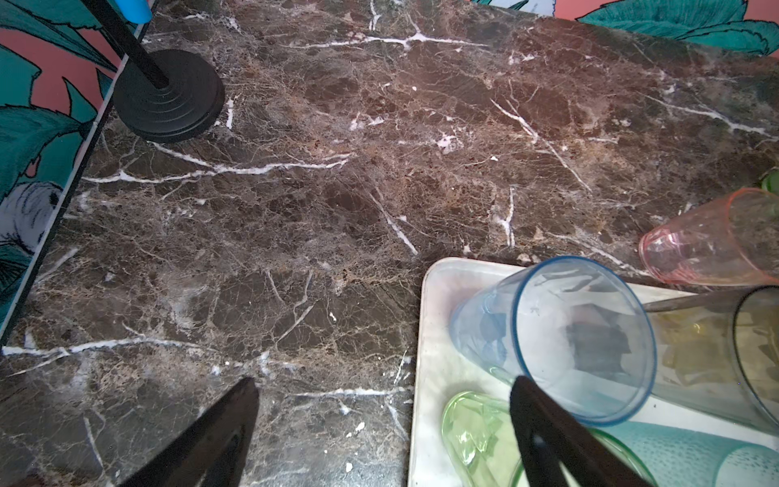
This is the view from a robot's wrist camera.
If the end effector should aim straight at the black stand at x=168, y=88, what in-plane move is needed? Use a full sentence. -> In the plane at right angles to the fingers, the tool must move to align with the black stand at x=168, y=88 by 23.8 cm to the left and 8.8 cm up.
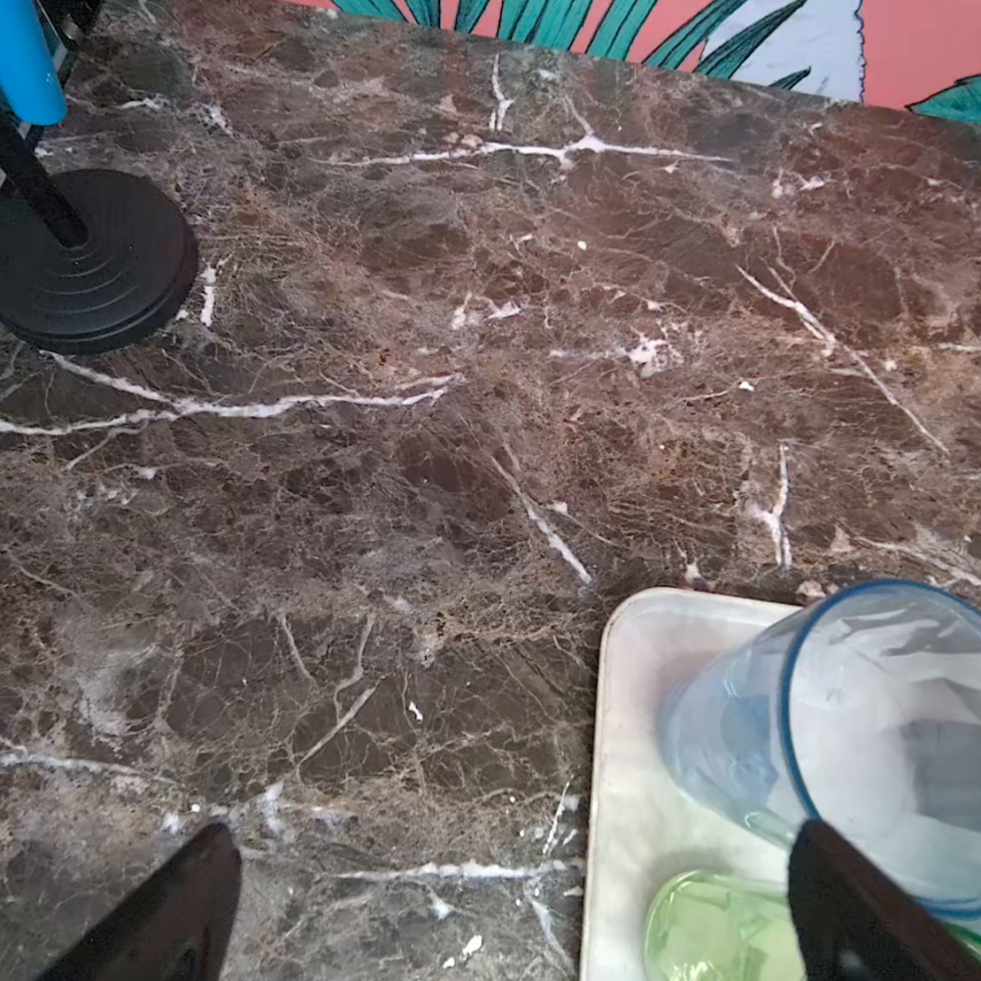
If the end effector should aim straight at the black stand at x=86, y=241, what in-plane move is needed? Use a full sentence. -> In the plane at right angles to the fingers, the tool must move to align with the black stand at x=86, y=241 by 23.5 cm to the left and 6.5 cm up.
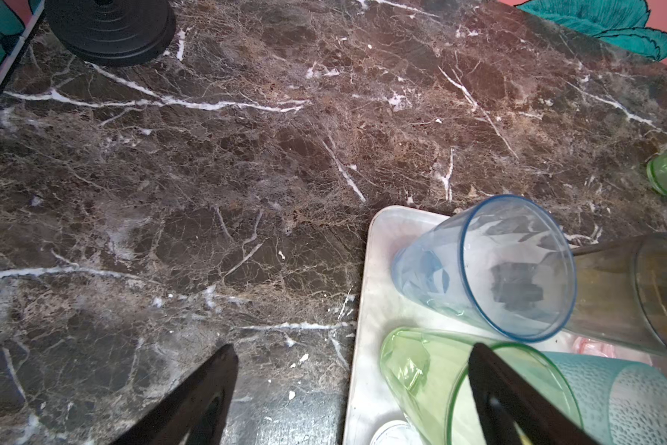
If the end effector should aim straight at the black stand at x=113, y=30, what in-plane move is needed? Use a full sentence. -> In the plane at right angles to the fingers, the tool must move to align with the black stand at x=113, y=30 by 24.5 cm to the left and 13.0 cm up.
